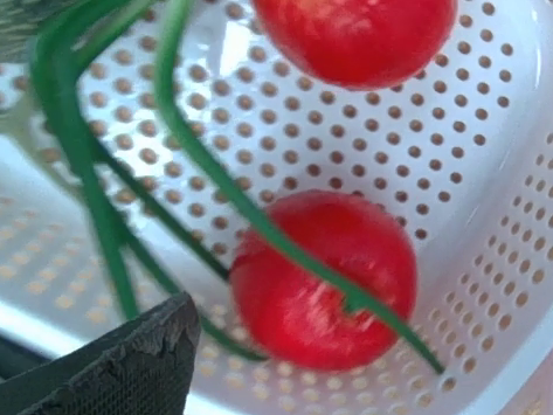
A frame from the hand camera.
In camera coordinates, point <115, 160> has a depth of 29.5 centimeters.
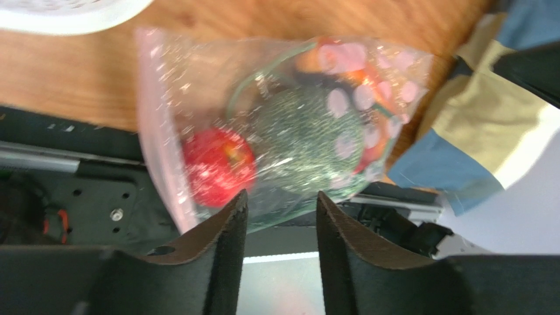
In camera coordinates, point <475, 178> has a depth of 50.3 centimeters.
